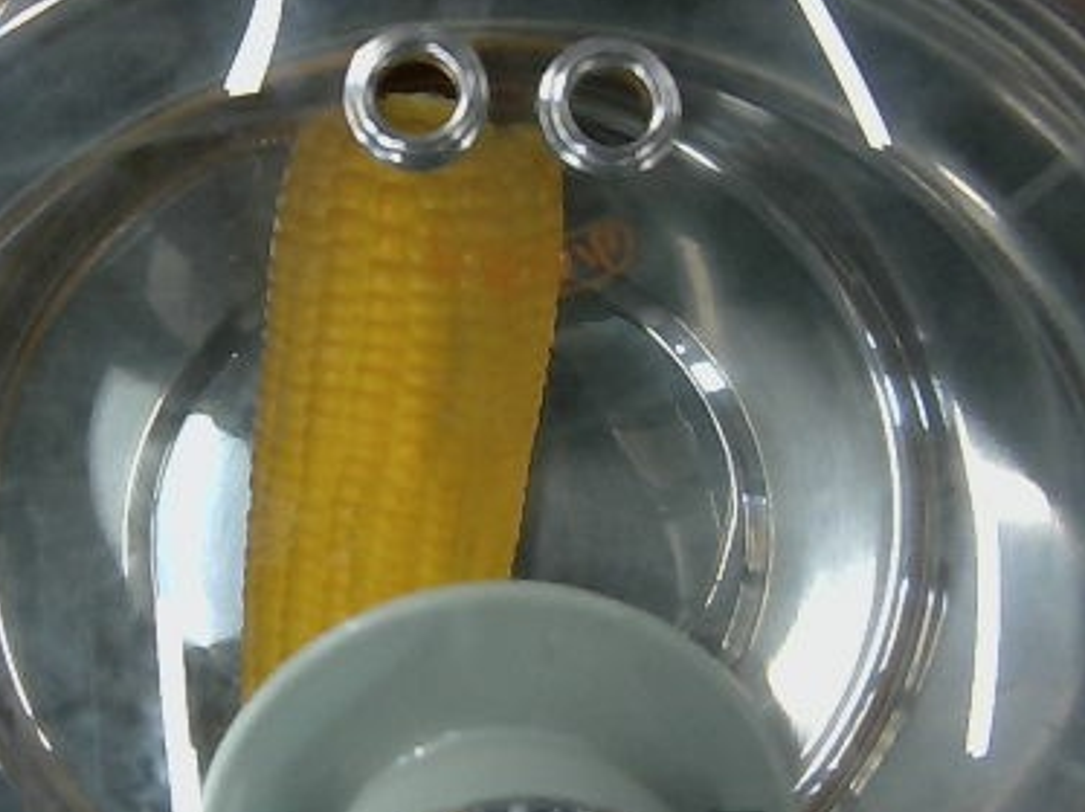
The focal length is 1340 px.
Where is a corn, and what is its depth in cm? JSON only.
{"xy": [410, 421], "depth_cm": 22.2}
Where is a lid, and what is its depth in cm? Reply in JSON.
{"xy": [976, 421], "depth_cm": 23.8}
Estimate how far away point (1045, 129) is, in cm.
17.9
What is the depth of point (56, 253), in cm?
21.7
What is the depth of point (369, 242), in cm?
21.7
